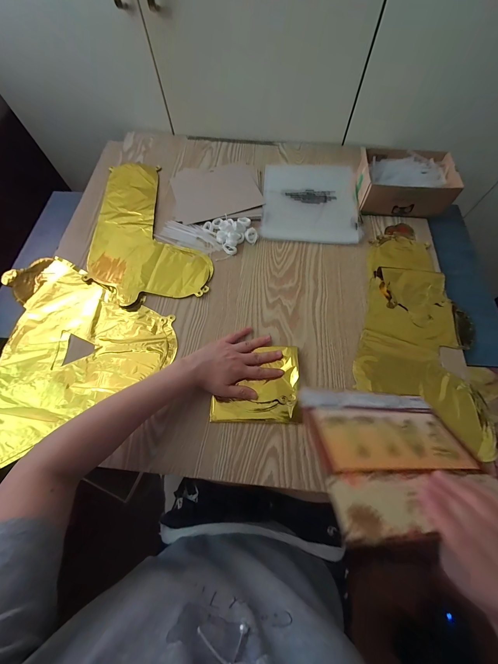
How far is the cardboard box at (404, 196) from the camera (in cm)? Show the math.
Endpoints: (358, 180), (463, 186)
Physical size: about 23.3 cm
Size in the image = sqrt((463 - 358)^2 + (186 - 180)^2) = 105 px
Focal length: about 250 px
Distance = focal length * physical size / size in the image = 250 * 23.3 / 105 = 55.5 cm
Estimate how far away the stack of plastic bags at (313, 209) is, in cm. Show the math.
Endpoints: (263, 206), (357, 206)
Physical size: about 21.6 cm
Size in the image = 357 - 263 = 94 px
Distance = focal length * physical size / size in the image = 250 * 21.6 / 94 = 57.4 cm
